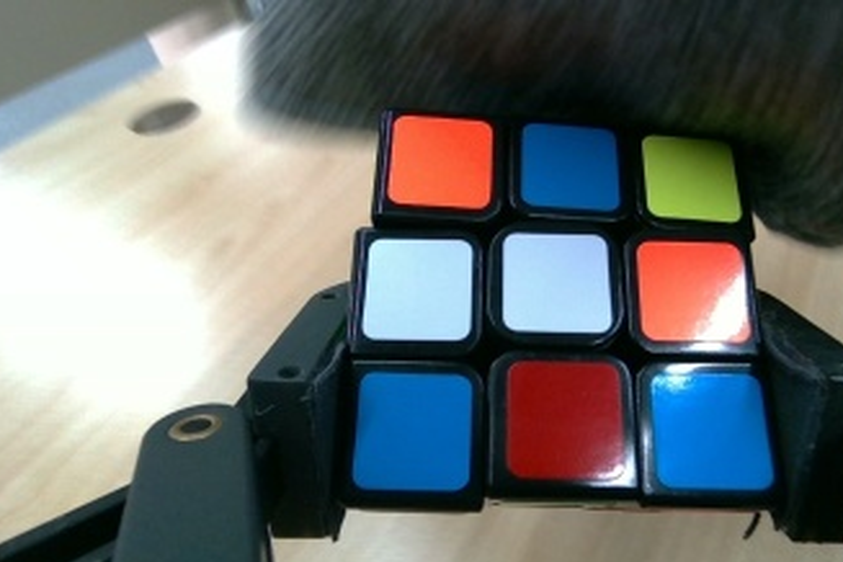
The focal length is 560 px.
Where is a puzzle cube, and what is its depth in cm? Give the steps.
Location: (558, 310)
Endpoints: (351, 310), (756, 310)
Size in the image = 756 − 351 = 405 px
True size ≈ 6.0 cm
Depth = focal length × true size ÷ size in the image = 560 × 6.0 ÷ 405 = 8.3 cm
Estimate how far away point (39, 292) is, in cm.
28.7
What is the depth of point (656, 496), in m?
0.075
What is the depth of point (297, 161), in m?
0.349
